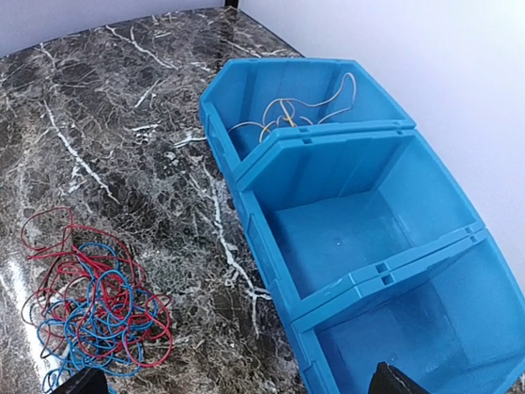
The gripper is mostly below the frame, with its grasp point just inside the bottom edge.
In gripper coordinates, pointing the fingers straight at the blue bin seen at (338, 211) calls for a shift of 12.9 cm right and 6.8 cm down.
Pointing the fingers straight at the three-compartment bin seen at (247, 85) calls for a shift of 1.2 cm right and 8.4 cm up.
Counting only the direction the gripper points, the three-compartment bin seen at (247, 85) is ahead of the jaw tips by 37.6 cm.
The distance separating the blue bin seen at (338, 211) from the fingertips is 34.3 cm.
